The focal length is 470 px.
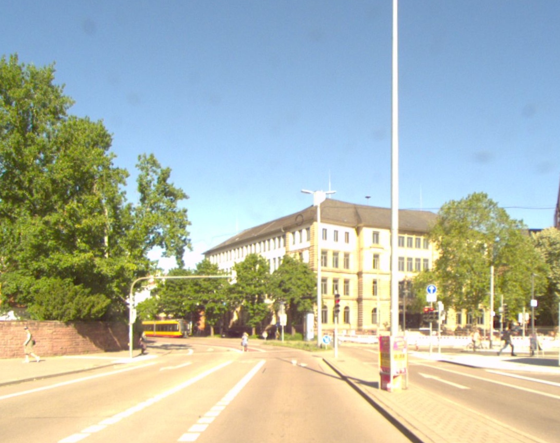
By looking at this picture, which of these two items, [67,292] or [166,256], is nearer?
[67,292]

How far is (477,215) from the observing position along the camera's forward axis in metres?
64.7

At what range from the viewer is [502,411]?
8.95 meters

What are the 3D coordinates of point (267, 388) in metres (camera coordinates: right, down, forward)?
(-0.38, 4.84, 13.20)

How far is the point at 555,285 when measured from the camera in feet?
232

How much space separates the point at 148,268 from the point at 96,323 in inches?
224

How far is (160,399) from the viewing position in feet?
37.9

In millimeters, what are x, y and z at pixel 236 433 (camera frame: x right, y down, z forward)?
(-729, 3483, 7336)

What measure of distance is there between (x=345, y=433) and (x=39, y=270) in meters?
36.4

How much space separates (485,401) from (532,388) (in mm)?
4034

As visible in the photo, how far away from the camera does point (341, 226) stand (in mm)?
80930

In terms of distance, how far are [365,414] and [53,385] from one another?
11.7 metres

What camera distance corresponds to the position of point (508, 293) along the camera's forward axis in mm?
59604

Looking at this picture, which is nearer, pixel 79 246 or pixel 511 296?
pixel 79 246

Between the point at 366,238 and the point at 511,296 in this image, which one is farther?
the point at 366,238

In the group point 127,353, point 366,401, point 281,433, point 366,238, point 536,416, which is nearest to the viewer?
point 281,433

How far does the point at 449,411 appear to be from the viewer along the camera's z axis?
8096 mm

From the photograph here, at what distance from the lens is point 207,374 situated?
18.1 m

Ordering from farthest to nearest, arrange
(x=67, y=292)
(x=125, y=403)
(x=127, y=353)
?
(x=127, y=353)
(x=67, y=292)
(x=125, y=403)

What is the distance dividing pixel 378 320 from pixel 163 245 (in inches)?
1543

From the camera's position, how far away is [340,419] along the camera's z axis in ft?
26.8

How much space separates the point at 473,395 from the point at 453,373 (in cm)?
650

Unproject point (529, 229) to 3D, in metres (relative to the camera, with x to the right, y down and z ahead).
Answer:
(33.63, 1.25, 64.51)
